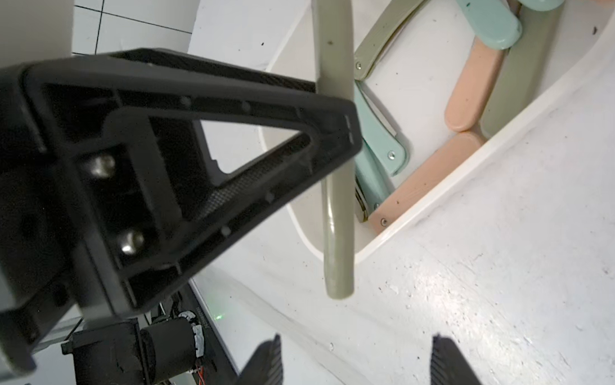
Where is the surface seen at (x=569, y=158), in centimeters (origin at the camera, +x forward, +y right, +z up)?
(20.0, 15.1, 1.8)

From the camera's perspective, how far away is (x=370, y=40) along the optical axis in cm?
28.9

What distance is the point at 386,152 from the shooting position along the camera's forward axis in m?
0.283

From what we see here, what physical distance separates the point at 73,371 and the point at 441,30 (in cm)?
44.1

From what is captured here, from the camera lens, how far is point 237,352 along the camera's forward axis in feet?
1.560

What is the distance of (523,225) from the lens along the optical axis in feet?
0.729

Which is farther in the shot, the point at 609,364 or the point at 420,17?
the point at 420,17

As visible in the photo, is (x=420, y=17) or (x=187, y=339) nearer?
(x=420, y=17)

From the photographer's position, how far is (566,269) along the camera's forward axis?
206 mm

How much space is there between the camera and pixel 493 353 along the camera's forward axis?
243mm

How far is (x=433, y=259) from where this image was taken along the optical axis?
0.889 feet

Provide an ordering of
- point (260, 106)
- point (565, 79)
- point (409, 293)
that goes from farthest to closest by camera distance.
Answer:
point (409, 293) → point (565, 79) → point (260, 106)

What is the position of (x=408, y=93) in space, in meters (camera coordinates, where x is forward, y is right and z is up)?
(0.275, 0.078, 0.071)

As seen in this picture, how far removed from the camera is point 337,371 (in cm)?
35.1

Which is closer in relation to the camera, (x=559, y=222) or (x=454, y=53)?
(x=559, y=222)

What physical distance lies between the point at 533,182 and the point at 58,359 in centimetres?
44.3

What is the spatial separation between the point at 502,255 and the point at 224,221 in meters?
0.191

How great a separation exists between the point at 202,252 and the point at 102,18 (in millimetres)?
552

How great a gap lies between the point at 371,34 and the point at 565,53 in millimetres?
142

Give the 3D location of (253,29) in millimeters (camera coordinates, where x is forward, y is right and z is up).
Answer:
(431, -61, 177)

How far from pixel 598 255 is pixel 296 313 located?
0.268 meters

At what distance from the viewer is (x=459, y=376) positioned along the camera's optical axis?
0.261ft

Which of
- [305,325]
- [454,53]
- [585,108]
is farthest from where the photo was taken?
[305,325]
